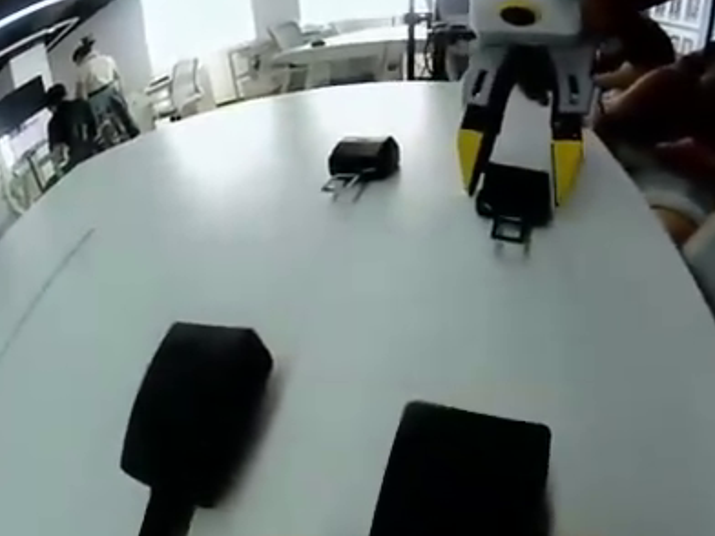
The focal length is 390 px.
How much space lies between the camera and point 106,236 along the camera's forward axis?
13.59 inches

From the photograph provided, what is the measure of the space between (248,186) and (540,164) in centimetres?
26.1

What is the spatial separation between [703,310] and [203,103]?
428.4 cm

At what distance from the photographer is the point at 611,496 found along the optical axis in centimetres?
10.3

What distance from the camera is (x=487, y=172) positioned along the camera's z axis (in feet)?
0.841

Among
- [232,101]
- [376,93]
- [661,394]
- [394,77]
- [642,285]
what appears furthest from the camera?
[232,101]

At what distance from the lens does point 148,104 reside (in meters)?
3.034

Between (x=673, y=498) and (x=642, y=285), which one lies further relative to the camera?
(x=642, y=285)

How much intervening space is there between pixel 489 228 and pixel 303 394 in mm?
156

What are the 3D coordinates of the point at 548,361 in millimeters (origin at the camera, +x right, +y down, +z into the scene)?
(87, 41, 157)

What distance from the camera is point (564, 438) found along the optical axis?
0.127 m

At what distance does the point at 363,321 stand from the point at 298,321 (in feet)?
0.114

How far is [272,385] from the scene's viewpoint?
0.170 m

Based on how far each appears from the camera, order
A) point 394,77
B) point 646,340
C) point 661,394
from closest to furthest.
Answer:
point 661,394 → point 646,340 → point 394,77

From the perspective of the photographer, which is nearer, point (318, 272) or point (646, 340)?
point (646, 340)

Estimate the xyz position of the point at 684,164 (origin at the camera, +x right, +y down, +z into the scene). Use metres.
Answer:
(0.656, -0.271, 0.582)

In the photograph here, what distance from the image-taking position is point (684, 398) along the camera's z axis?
12.7 centimetres

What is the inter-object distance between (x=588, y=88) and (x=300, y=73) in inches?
84.31

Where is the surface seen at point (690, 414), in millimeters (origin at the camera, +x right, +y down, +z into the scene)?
(153, 60, 120)

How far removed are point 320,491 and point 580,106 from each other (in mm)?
281

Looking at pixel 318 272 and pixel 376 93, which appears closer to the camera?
pixel 318 272

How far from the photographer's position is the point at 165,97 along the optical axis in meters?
3.223

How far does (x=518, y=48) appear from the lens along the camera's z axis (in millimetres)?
250
